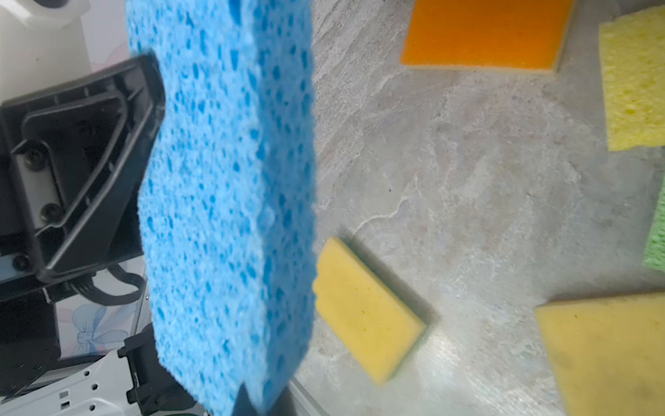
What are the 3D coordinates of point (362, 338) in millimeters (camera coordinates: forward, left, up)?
(362, -23, -111)

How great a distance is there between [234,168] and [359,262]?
30.9 cm

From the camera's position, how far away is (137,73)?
9.7 centimetres

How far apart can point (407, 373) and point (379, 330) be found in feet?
0.141

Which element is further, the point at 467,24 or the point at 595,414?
the point at 467,24

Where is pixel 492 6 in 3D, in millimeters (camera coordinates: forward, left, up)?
(300, -115, 141)

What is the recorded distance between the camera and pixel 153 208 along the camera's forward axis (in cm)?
10.9

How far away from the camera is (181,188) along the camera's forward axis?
92 mm

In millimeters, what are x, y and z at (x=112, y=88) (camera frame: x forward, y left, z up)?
(105, 68, 35)

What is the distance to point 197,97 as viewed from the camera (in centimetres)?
7.9

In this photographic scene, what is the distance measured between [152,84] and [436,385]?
1.073 feet

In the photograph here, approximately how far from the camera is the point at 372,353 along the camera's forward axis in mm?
356

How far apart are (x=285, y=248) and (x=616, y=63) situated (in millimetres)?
253

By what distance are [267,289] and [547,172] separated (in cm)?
27.9

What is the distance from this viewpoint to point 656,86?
0.747 ft

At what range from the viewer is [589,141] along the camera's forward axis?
283 mm

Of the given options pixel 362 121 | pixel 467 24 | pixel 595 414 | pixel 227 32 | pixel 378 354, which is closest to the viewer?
pixel 227 32

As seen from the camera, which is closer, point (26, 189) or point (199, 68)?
point (199, 68)

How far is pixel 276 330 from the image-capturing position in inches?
2.94

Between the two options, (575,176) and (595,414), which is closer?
(595,414)

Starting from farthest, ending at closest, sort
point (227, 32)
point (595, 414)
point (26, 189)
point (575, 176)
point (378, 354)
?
point (378, 354) > point (575, 176) > point (595, 414) > point (26, 189) > point (227, 32)

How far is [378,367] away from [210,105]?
12.69 inches

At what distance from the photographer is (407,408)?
1.174 ft
